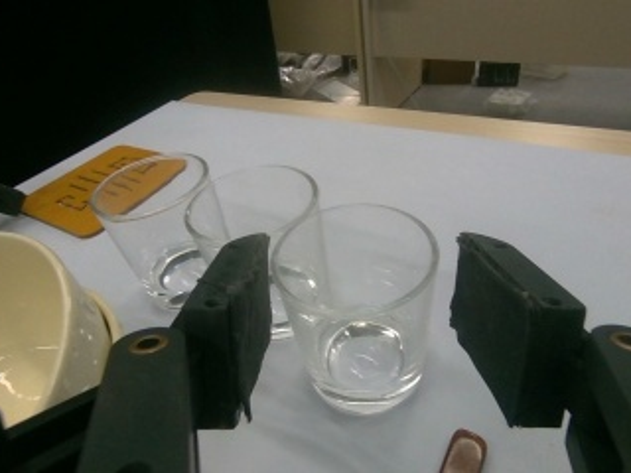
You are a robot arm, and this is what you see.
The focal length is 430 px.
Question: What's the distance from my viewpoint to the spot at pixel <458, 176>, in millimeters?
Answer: Looks like 373 mm.

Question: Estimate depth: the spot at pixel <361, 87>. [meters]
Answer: Close to 1.837 m.

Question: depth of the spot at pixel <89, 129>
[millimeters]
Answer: Depth: 1007 mm.

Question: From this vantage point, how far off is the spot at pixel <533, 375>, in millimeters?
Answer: 72 mm, roughly.

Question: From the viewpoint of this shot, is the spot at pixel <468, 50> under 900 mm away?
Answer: no

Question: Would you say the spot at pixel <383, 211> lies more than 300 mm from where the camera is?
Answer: no

